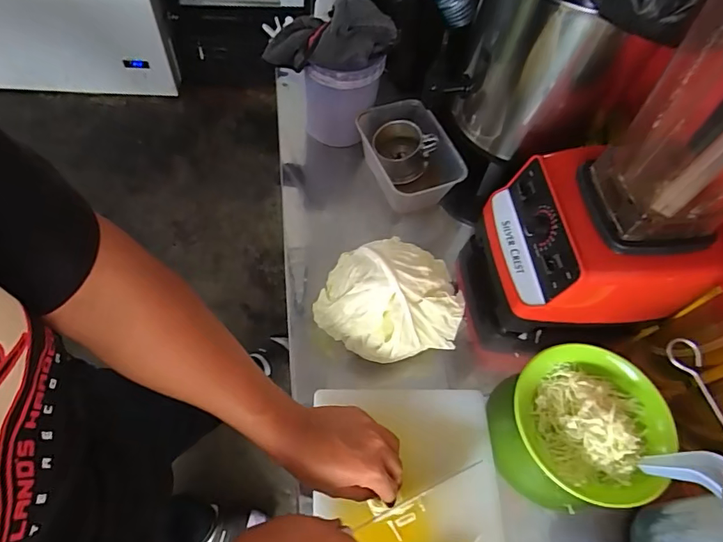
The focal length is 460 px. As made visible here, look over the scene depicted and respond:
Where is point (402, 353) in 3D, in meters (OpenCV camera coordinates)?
(0.045, 0.093, 0.525)

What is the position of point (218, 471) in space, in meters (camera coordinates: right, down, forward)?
(-0.381, 0.533, 1.201)

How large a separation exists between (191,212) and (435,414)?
1268 mm

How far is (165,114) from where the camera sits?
5.671 ft

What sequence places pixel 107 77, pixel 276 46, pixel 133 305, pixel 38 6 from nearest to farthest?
1. pixel 133 305
2. pixel 276 46
3. pixel 38 6
4. pixel 107 77

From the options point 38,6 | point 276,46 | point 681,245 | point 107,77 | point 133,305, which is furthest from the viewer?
point 107,77

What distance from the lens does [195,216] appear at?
1561 mm

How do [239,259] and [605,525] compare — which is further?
[239,259]

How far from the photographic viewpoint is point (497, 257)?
610 mm

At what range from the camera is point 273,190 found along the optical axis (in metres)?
1.693

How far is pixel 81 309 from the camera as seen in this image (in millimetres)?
314

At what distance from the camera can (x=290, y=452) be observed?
0.430m

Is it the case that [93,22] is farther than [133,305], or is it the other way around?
[93,22]

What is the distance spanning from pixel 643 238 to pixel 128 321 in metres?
0.505

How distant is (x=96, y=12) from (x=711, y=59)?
1.707 meters

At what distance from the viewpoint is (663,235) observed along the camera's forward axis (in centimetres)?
50.4

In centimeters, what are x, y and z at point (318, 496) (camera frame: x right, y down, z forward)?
(-4.4, 22.6, 45.8)

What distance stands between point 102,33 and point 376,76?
1.352 m

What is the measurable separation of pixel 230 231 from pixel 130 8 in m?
0.790

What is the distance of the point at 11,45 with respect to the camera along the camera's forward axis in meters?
1.505

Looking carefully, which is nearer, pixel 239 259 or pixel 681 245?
pixel 681 245

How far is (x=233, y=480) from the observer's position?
120.1 cm

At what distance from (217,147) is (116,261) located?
5.021 feet
